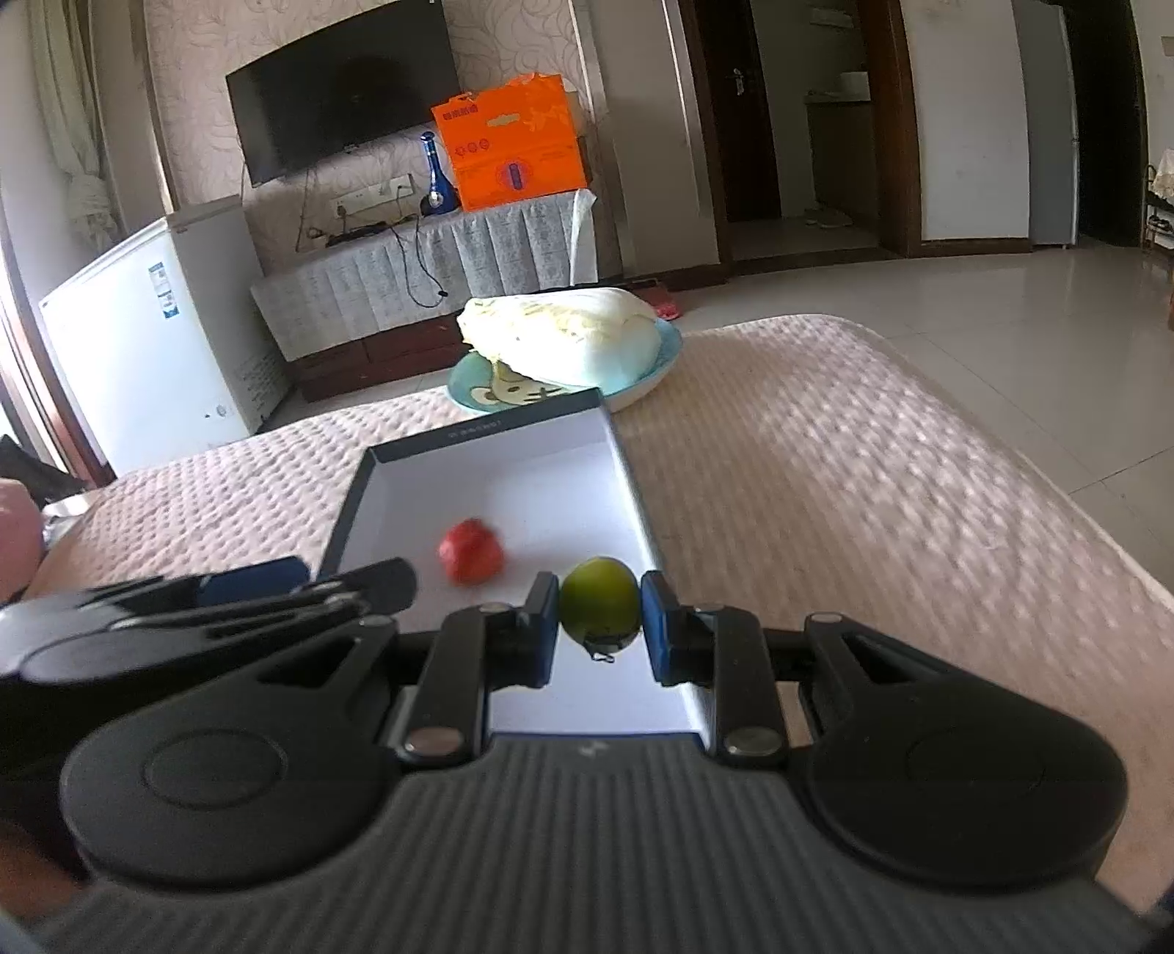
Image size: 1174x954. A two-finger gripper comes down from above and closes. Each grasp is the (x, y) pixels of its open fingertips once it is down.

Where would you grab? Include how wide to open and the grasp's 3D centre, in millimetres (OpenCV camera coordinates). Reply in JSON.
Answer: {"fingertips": [[436, 569], [518, 557]], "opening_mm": 50, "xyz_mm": [-68, 64, 299]}

